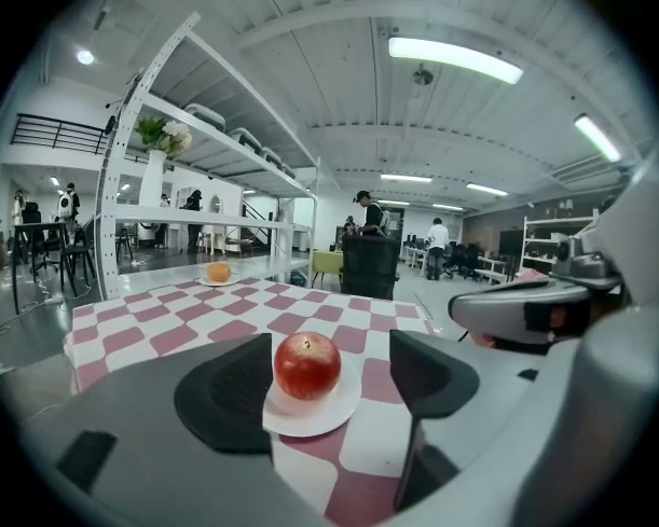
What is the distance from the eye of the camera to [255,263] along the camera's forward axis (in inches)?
63.41

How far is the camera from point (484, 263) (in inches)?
175.75

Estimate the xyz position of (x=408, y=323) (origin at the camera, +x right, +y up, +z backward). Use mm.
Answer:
(192, -150, -365)

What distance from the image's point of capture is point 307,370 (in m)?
0.147

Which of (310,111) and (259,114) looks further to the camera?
(310,111)

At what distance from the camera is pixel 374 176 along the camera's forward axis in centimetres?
424.0

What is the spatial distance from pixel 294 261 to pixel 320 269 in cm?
66.3

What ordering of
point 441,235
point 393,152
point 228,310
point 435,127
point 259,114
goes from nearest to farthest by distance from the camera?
point 228,310, point 259,114, point 435,127, point 393,152, point 441,235

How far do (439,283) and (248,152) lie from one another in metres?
4.582

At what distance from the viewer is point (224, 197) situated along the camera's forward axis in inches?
128.88

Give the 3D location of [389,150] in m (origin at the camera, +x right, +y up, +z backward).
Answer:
(1.293, 2.438, -2.941)

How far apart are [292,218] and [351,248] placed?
4.314ft

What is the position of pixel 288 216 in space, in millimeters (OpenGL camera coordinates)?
(-579, 668, -2210)

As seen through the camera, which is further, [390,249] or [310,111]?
[310,111]

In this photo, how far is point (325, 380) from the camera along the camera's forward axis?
148mm

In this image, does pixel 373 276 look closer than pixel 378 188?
Yes

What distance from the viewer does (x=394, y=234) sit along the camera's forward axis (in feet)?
16.472

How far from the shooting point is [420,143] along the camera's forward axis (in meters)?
2.466

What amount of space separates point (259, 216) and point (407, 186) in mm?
4601

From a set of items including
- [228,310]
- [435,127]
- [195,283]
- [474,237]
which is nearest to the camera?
[228,310]

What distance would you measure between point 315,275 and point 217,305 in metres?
2.622

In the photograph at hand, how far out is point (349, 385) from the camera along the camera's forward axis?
0.189 metres

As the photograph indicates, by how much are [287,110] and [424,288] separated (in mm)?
4107
